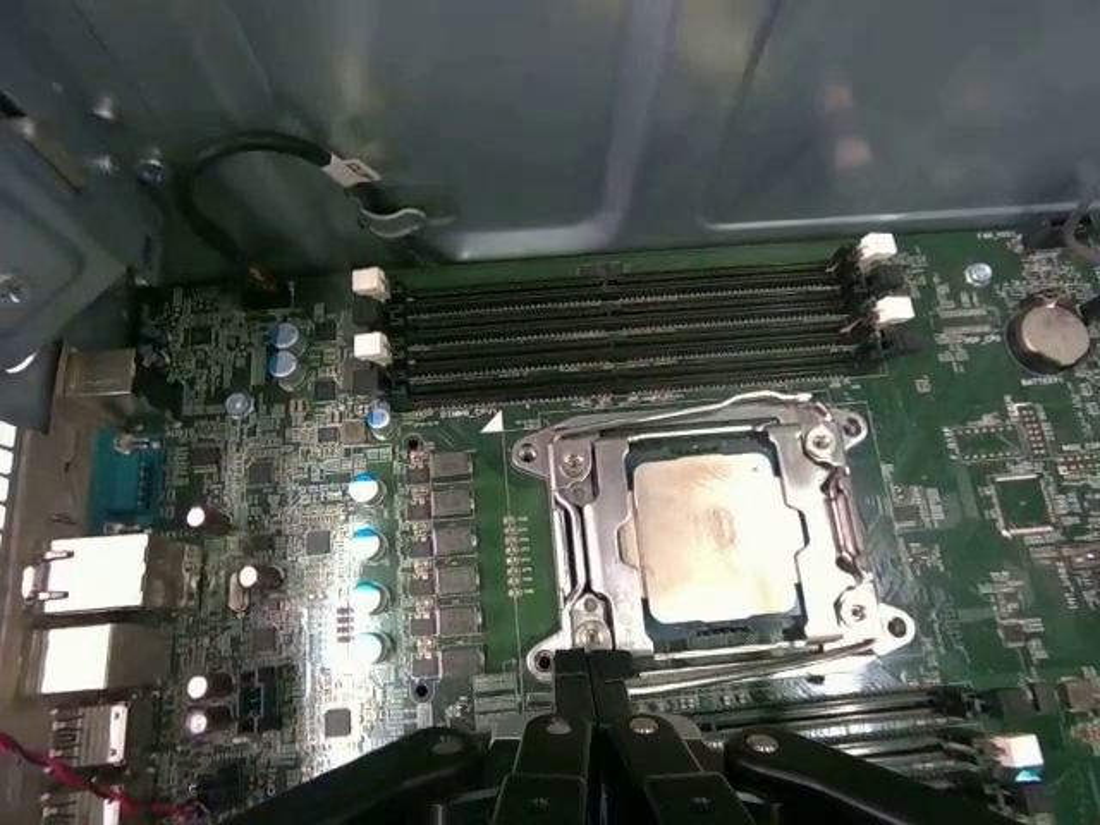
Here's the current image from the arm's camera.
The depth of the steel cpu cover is 180 millimeters.
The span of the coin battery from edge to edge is 22 millimeters.
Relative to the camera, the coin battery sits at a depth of 201 millimeters.
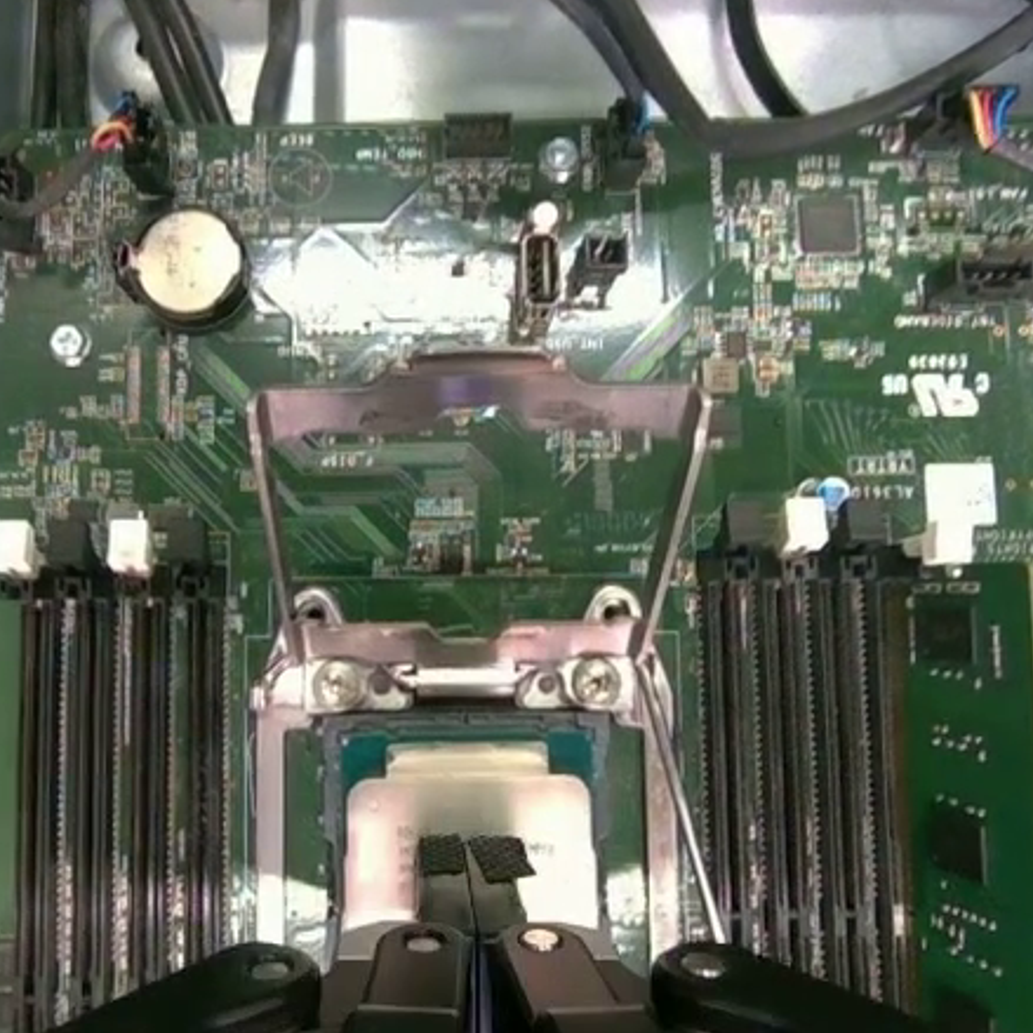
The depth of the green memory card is 149 millimeters.
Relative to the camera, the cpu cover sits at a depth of 119 millimeters.
